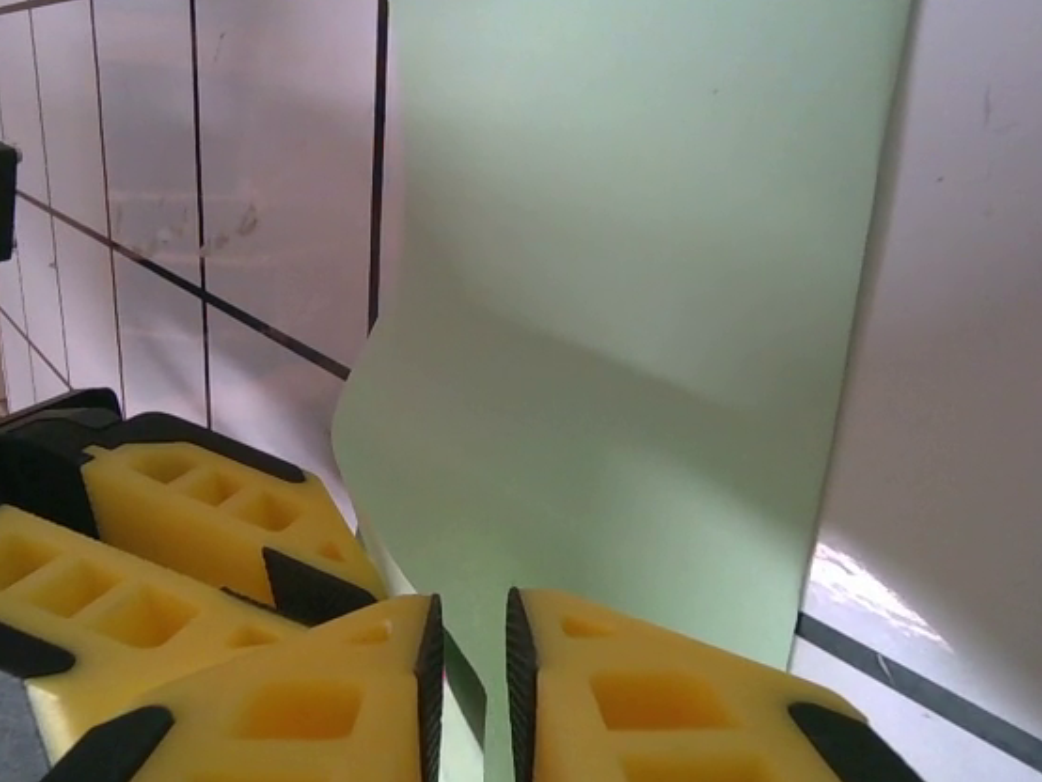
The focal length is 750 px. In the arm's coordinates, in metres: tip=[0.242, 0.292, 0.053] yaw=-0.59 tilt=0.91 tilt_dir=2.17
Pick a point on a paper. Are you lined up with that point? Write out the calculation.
Paper: pixel (649, 273)
Spot straight below the gripper: (676, 537)
Error right in the image: about -0.005 m
Error up in the image: about 0.042 m
Image right, in the arm's axes = (cos(yaw), sin(yaw)) = (cos(-0.59), sin(-0.59)) = (0.831, -0.556)
Image up, in the arm's axes = (-sin(yaw), cos(yaw)) = (0.556, 0.831)
Move = error right * image right + error up * image up = -0.005 * (0.831, -0.556) + 0.042 * (0.556, 0.831) = (0.019, 0.038) m
Target = tip + move = (0.242, 0.292) + (0.019, 0.038) = (0.261, 0.330) m
Length of the move = sqrt(0.019^2 + 0.038^2) = 0.042 m
Lined up (within 0.02 m)? 0.042 >= 0.02, so no
